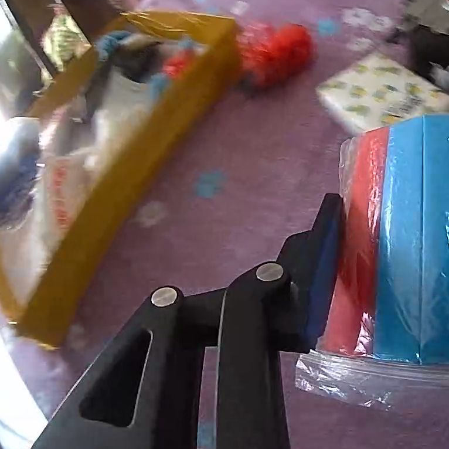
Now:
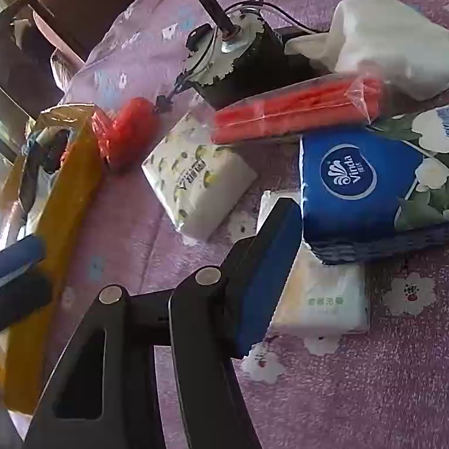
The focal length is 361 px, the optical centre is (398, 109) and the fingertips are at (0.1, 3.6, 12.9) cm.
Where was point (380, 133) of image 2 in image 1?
out of view
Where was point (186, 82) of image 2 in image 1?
[412, 25]
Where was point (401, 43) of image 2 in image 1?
out of view
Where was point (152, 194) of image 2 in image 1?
[324, 119]
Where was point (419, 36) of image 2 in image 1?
out of view
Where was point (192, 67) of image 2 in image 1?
[416, 14]
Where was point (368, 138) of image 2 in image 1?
out of view
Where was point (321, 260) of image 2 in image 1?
out of view
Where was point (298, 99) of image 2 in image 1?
out of view
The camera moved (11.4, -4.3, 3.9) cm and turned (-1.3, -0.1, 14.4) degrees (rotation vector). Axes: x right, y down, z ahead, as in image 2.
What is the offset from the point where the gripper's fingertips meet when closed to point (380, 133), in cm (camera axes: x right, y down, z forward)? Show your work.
Match in image 1: out of view, so can't triangulate
Estimated depth ~ 14.1 cm
Right of the camera = (x - centre x) * depth / focal length = (380 - 398) * 14.1 / 361 = -0.7 cm
Down from the camera = (y - centre y) * depth / focal length = (133 - 109) * 14.1 / 361 = 0.9 cm
From the fingertips = (right, down, depth) - fingertips = (-0.7, 0.9, 14.1) - (0.1, 3.6, 12.9) = (-0.8, -2.7, 1.2) cm
If I closed now, would that point be between the fingertips? no
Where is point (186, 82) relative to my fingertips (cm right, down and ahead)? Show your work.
Match in image 1: (412, 25)
Lens distortion: too large to triangulate
Estimated depth ~ 18.0 cm
Right of the camera ~ -12.1 cm
Down from the camera ~ -1.5 cm
From the fingertips = (right, down, depth) - fingertips = (-12.1, -1.5, 18.0) - (0.1, 3.6, 12.9) = (-12.2, -5.1, 5.1) cm
If I closed now, would that point be between the fingertips? no
